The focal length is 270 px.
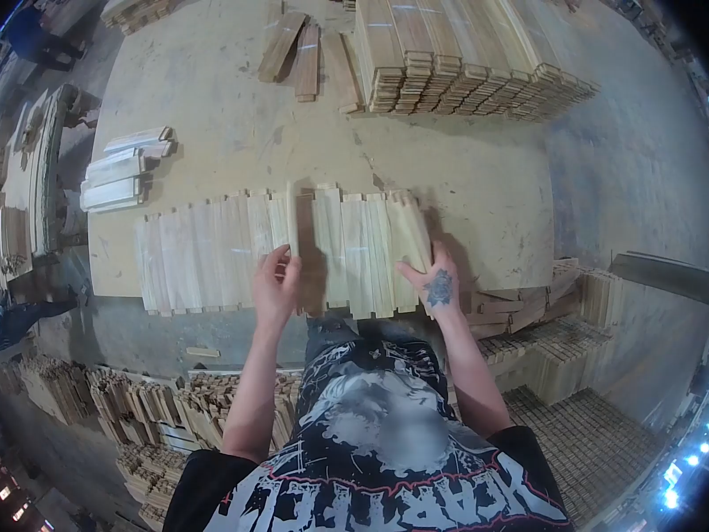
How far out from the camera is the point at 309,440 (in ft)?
0.830

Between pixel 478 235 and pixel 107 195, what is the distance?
2.918ft

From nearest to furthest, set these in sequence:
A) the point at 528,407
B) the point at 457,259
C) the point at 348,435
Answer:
the point at 348,435 → the point at 457,259 → the point at 528,407

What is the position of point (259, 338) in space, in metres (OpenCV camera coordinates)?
(-0.150, 0.116, 0.404)

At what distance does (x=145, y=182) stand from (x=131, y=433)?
1971mm

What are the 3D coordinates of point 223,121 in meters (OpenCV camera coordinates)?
(-0.277, -0.317, 0.481)

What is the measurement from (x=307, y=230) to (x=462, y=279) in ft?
1.098

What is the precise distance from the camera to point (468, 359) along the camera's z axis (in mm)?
386

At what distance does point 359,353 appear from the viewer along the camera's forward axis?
20.82 inches

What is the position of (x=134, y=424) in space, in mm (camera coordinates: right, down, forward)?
(-1555, 1139, 1215)

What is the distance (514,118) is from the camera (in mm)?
486

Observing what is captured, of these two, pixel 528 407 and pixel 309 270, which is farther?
pixel 528 407

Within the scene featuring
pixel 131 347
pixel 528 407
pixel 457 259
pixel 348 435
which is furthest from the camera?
pixel 131 347

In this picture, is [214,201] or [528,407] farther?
[528,407]

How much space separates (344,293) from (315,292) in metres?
0.057

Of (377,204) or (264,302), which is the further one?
(377,204)

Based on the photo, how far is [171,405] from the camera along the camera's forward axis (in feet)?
4.195

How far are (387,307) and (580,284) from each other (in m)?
1.349

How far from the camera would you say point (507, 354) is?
3.672 ft

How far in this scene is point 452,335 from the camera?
1.331 ft

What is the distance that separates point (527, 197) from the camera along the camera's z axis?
525mm

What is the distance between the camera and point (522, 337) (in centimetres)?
123.8

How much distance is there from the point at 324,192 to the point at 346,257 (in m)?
0.132
